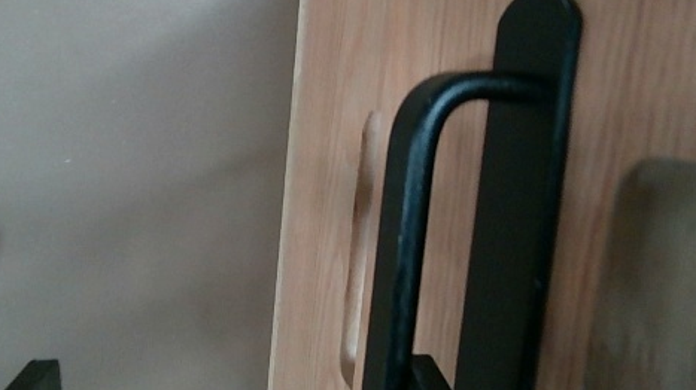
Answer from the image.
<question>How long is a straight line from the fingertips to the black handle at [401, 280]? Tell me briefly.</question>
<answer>About 0.058 meters from the black handle at [401, 280].</answer>
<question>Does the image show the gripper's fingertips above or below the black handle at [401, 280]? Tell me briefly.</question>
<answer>The gripper's fingertips appear below the black handle at [401, 280] in the image.</answer>
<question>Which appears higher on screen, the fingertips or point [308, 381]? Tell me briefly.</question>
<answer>The fingertips are higher in the picture.</answer>
